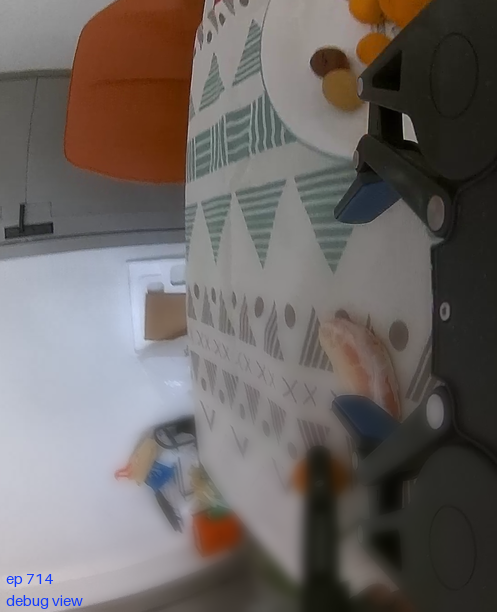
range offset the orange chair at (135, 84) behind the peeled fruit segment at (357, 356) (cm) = 35.4
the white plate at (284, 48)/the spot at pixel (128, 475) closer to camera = white plate at (284, 48)
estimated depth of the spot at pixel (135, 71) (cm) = 55.1
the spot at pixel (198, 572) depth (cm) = 203.9
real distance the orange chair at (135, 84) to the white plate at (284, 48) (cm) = 52.2
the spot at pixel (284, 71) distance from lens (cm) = 19.8
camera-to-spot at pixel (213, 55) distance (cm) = 32.6
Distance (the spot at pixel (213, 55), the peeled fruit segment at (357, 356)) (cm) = 37.4
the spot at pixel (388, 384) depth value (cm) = 19.4
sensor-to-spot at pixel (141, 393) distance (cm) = 174.6
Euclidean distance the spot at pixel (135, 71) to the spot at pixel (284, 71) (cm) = 54.3
